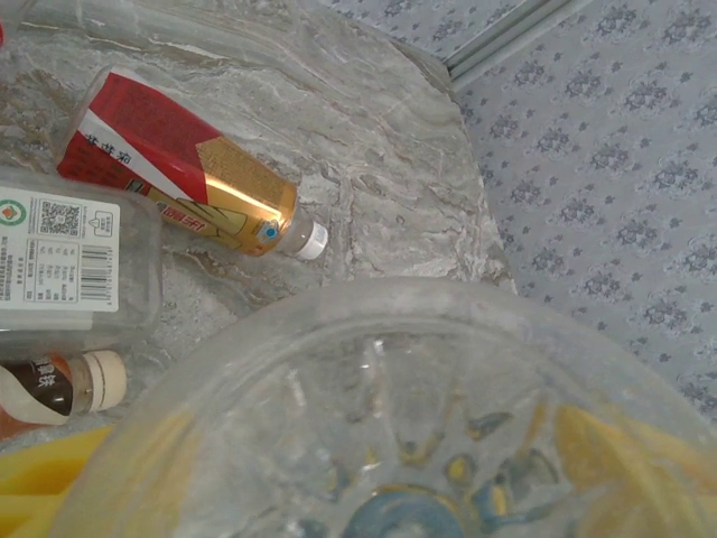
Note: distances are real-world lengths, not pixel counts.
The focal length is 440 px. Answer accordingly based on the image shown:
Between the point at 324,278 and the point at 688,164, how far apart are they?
497 mm

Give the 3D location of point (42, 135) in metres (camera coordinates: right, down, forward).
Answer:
(-0.202, -0.084, 0.273)

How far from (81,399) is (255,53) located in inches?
13.49

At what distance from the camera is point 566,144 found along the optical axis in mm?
657

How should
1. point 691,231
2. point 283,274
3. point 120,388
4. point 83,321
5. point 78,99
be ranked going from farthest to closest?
1. point 691,231
2. point 283,274
3. point 78,99
4. point 120,388
5. point 83,321

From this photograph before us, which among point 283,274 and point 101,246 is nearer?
point 101,246

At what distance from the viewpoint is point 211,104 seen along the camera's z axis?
1.210ft

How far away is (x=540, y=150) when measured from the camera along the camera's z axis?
26.96 inches

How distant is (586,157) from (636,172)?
7.2cm

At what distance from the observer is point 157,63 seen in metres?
0.344

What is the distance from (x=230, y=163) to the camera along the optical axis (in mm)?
286

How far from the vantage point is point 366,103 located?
20.69 inches

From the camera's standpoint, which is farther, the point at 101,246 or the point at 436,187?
the point at 436,187

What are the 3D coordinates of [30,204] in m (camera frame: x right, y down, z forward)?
(-0.163, -0.032, 0.213)

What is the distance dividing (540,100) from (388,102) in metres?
0.277

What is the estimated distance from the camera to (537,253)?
2.293 ft

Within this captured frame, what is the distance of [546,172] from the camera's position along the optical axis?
681 mm
